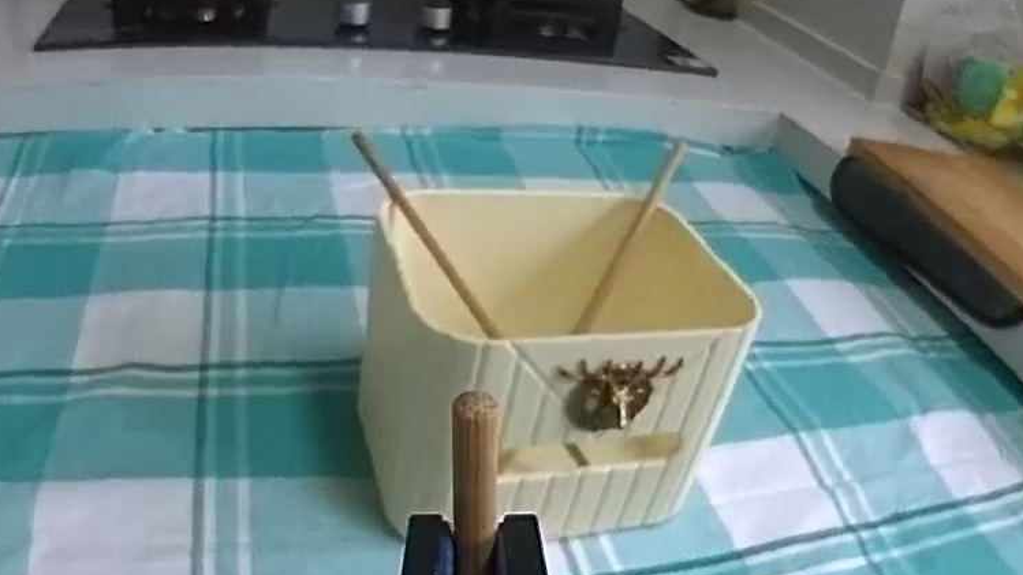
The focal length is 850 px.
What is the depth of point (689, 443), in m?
0.384
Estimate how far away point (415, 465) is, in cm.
35.9
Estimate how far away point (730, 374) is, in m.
0.364
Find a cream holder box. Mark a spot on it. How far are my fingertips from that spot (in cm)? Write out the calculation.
Where the fingertips would meet: pixel (463, 546), depth: about 13.1 cm
Cream holder box: pixel (559, 350), depth: about 32.6 cm
Forward = object depth - fingertip depth = 32.6 - 13.1 = 19.5 cm
Right of the fingertips: about 3.7 cm
Down from the fingertips: about -2.6 cm
Straight-line distance = sqrt(forward^2 + right^2 + down^2) = sqrt(19.5^2 + 3.7^2 + (-2.6)^2) = 20.0 cm
